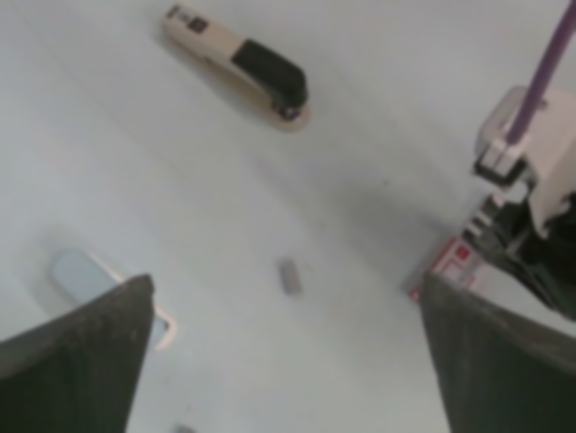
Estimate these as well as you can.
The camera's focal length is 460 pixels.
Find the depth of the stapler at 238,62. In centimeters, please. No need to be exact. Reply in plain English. The stapler at 238,62 appears at a camera distance of 38 centimetres.
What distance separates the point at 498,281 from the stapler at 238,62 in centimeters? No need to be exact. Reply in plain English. The Euclidean distance from the point at 498,281 to the stapler at 238,62 measures 29 centimetres.
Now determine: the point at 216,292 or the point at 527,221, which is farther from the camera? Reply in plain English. Of the point at 216,292 and the point at 527,221, the one with the larger depth is the point at 216,292.
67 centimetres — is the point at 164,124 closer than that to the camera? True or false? true
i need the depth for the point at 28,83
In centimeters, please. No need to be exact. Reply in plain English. The depth of the point at 28,83 is 42 centimetres.
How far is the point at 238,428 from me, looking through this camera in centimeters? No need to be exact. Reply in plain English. Along the camera's viewing axis, the point at 238,428 is 36 centimetres out.
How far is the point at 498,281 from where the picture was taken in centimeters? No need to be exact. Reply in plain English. In camera coordinates, the point at 498,281 has a depth of 40 centimetres.
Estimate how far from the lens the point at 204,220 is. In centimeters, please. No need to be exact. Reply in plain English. The camera's distance to the point at 204,220 comes out to 40 centimetres.
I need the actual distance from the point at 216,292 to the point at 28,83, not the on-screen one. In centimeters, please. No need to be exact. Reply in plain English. The point at 216,292 and the point at 28,83 sit about 25 centimetres from each other.
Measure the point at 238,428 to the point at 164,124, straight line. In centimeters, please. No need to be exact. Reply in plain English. A straight line from the point at 238,428 to the point at 164,124 would be 27 centimetres long.
